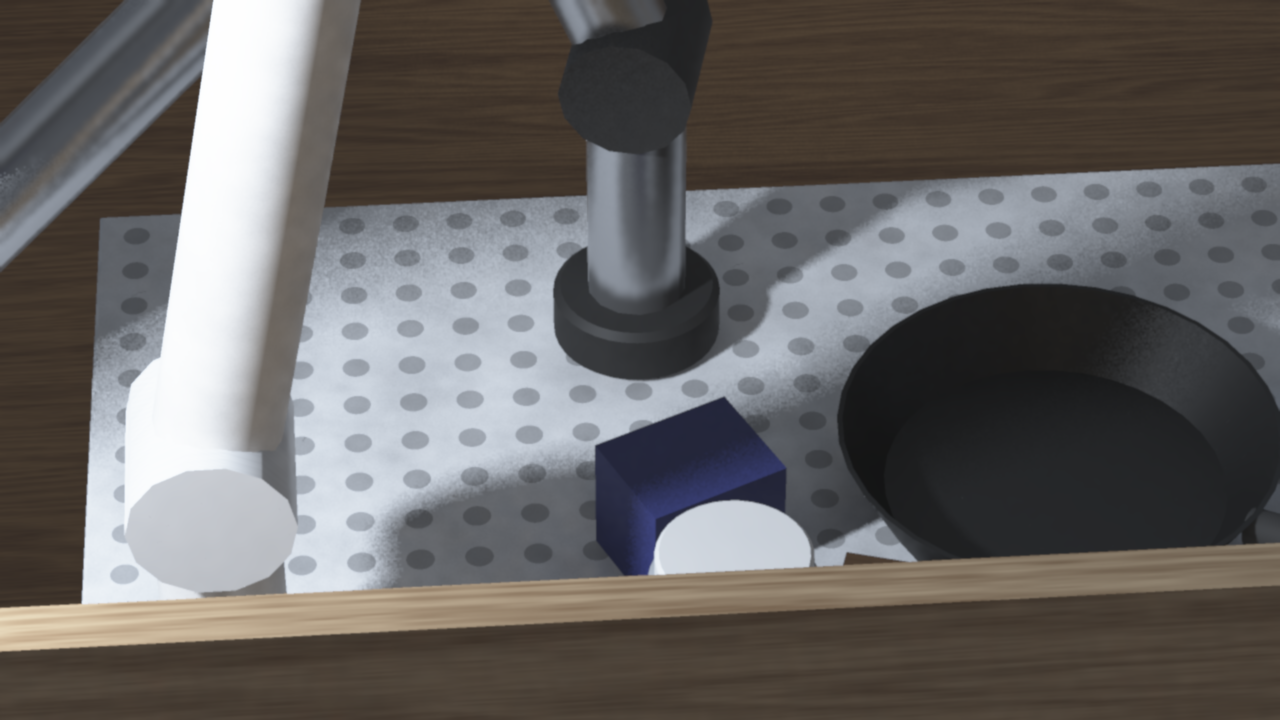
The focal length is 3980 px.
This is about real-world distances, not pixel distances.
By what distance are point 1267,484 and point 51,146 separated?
0.662 meters

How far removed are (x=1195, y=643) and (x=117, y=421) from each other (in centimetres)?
99.4

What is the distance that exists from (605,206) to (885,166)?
4.761 feet

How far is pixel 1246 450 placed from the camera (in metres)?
2.157

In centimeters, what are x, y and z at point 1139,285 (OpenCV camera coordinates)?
(28.8, -4.3, 229.5)

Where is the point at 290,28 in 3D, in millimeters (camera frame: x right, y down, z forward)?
(-150, -143, 1713)

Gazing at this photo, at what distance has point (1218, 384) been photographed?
2.188 m

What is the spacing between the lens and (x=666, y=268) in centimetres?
220.8

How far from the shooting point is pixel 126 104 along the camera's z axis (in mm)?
2054

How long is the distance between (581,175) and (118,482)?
1464mm

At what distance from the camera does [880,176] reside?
359.6cm

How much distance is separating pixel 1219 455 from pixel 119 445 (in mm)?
604

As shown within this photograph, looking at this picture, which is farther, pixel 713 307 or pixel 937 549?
pixel 713 307

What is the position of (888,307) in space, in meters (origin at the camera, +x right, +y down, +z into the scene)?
(0.142, -0.030, 2.280)

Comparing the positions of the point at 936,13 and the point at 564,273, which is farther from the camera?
the point at 936,13

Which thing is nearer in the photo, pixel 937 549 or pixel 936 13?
pixel 937 549

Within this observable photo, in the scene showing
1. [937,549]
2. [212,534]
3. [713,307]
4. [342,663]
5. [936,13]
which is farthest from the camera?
[936,13]

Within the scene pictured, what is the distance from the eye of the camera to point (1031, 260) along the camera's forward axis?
2312 mm

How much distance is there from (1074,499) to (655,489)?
24.4 centimetres

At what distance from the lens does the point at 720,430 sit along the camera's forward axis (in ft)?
6.886

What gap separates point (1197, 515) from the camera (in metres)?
2.145

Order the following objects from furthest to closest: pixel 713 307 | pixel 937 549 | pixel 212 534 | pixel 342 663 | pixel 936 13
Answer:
pixel 936 13
pixel 713 307
pixel 937 549
pixel 212 534
pixel 342 663

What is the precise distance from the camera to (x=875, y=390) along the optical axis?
218.3 centimetres
